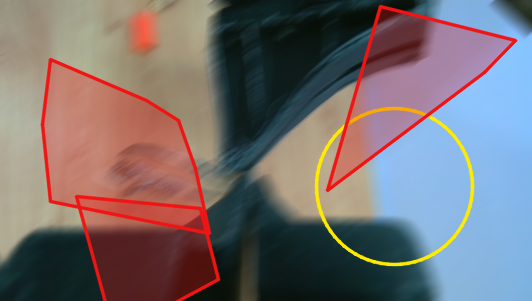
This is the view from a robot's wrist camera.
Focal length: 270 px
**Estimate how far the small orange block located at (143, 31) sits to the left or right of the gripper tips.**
Left by 16.5 centimeters.

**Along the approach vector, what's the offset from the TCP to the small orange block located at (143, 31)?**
28.7 centimeters.

